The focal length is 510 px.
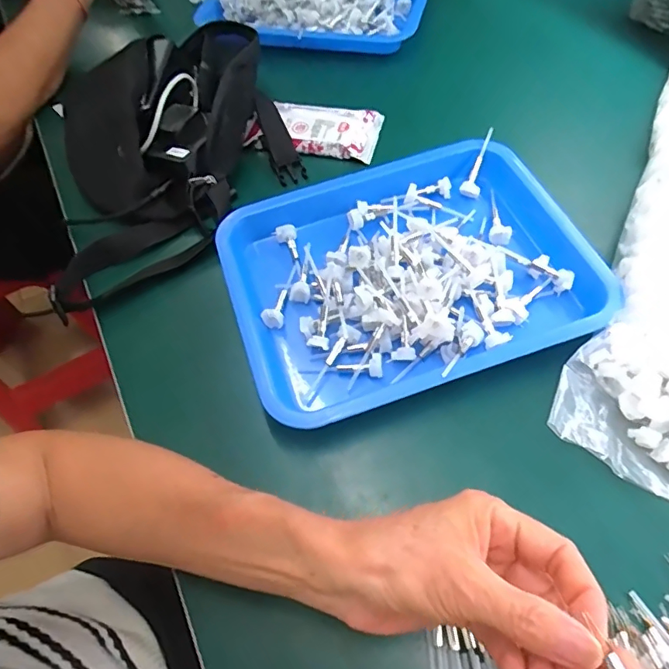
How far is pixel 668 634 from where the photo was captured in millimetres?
283

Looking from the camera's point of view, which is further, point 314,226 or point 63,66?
point 63,66

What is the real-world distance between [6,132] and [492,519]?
66.1 cm

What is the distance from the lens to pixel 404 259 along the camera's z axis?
1.361 feet

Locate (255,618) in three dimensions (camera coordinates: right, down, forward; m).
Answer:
(-0.048, 0.173, 0.311)

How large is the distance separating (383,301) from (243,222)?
14.8 cm

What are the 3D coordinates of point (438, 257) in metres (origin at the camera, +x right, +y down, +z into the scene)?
(0.087, -0.064, 0.427)

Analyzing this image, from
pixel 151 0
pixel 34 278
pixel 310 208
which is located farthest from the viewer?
pixel 34 278

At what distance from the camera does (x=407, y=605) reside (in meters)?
0.23

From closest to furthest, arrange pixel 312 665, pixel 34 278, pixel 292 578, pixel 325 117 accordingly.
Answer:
1. pixel 292 578
2. pixel 312 665
3. pixel 325 117
4. pixel 34 278

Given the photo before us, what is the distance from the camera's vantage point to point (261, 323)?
16.38 inches

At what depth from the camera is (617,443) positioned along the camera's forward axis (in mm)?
344

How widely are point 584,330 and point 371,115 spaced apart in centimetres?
32.9

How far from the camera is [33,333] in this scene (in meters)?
1.20

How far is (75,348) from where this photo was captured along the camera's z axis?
1.19m

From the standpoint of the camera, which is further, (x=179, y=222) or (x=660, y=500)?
(x=179, y=222)

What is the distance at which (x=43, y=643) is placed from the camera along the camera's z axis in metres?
0.37

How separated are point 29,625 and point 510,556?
0.36 meters

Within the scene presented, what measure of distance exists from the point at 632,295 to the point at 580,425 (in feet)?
0.38

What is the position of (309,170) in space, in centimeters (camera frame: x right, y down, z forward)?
(-2.6, -16.9, 52.5)

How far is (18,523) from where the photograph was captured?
291 millimetres

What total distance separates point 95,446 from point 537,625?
0.856 ft

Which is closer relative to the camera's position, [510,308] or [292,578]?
[292,578]
